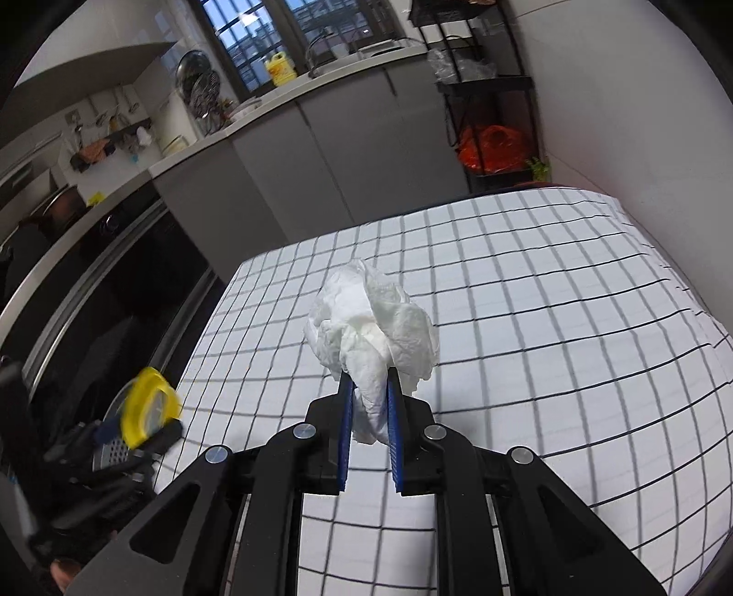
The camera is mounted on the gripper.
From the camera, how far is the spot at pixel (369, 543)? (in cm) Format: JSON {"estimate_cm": 15.4}
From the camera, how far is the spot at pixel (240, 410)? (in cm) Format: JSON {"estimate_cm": 28.8}
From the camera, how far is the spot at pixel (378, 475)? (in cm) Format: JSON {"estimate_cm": 19.1}
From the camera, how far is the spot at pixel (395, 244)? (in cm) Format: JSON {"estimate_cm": 39.8}
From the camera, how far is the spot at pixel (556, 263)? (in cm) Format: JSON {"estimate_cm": 26.5}
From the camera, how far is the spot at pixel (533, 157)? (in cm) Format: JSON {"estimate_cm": 59.7}
